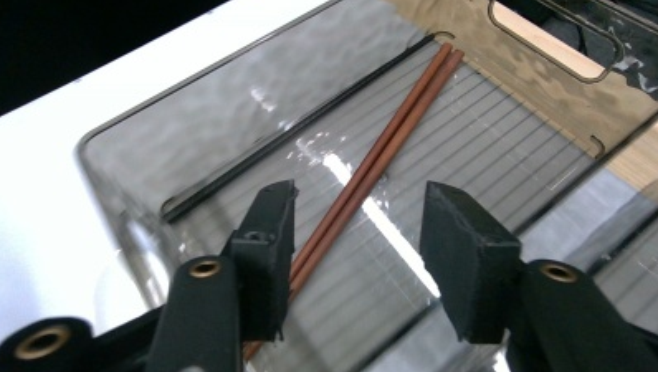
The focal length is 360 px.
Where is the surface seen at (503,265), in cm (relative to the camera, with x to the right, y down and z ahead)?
(3.4, 1.6, 7.1)

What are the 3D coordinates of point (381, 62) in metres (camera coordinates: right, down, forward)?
(0.039, -0.093, 0.267)

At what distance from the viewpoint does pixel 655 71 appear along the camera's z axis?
0.19 m

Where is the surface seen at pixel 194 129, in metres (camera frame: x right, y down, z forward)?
(-0.078, -0.033, 0.207)

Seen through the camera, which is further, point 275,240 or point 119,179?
point 119,179

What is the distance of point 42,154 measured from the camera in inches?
10.30

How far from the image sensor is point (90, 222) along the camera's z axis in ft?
0.76

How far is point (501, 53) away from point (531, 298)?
0.773 feet

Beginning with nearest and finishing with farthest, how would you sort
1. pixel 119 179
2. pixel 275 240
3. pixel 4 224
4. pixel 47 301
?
pixel 275 240 < pixel 119 179 < pixel 47 301 < pixel 4 224

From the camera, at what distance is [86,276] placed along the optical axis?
8.49 inches

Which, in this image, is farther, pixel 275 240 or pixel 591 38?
pixel 591 38

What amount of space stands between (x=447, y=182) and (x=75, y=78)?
321 mm

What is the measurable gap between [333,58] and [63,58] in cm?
25.1

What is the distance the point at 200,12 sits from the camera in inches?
13.23

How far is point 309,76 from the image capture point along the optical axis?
0.23 metres

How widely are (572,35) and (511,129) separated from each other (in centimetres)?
6.2

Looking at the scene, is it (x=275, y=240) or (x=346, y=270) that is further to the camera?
(x=346, y=270)

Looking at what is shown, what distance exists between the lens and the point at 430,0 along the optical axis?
256 millimetres

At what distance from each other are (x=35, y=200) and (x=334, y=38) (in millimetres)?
231

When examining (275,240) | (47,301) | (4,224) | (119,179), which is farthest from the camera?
(4,224)

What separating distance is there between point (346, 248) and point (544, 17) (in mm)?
185

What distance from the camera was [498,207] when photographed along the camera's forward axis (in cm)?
21.6

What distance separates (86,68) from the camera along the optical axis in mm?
314
